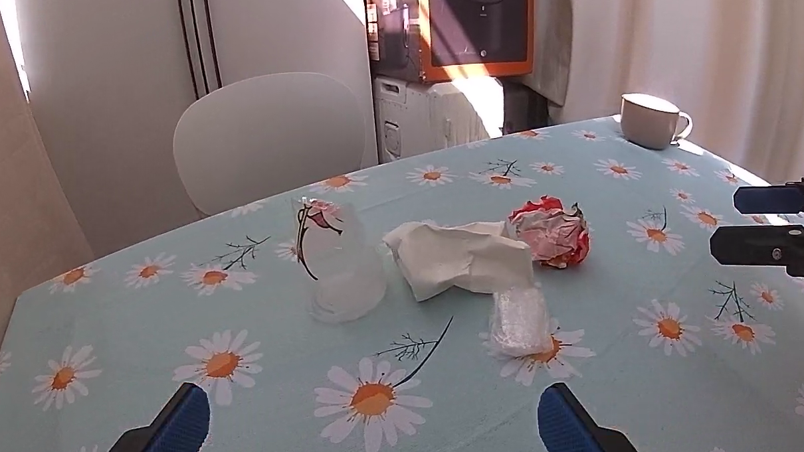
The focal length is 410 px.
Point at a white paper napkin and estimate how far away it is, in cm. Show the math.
Pixel: (478, 258)
Opposite edges: (397, 263), (529, 248)
Size in the image = sqrt((529 - 397)^2 + (263 - 248)^2) = 133 px
Actual size: about 8.5 cm
Depth = focal length * actual size / size in the image = 410 * 8.5 / 133 = 26.2 cm
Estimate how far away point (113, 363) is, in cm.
24.6
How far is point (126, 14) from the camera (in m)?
0.745
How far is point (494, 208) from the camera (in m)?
0.373
